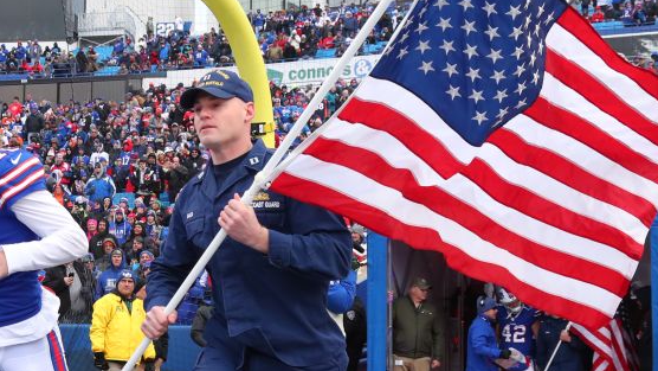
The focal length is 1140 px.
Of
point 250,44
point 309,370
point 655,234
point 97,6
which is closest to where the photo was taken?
point 309,370

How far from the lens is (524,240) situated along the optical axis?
17.1ft

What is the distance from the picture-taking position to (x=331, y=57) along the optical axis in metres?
33.9

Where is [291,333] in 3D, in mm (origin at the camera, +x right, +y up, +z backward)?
(-137, -543, -4181)

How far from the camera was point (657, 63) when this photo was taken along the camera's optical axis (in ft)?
101

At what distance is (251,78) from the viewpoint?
23.0ft

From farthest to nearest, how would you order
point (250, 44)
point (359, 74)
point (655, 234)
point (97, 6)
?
point (97, 6) → point (359, 74) → point (655, 234) → point (250, 44)

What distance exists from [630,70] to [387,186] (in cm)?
149

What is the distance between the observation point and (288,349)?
418 cm

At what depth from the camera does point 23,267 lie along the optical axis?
4611mm

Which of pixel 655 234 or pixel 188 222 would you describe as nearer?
pixel 188 222

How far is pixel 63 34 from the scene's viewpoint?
136 ft

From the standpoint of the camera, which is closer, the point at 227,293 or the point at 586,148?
the point at 227,293

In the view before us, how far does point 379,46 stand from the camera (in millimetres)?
29391

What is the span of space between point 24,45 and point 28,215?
38041 mm

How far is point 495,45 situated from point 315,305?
4.59ft

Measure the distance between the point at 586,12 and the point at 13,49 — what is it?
765 inches

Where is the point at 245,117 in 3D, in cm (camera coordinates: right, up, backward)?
(-33, 26, -446)

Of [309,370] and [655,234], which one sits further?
[655,234]

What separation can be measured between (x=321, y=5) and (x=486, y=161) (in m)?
35.9

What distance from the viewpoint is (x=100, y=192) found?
23.8 metres

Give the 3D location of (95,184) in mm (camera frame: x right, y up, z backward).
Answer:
(-4983, 35, -24124)

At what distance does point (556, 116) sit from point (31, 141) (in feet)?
89.6
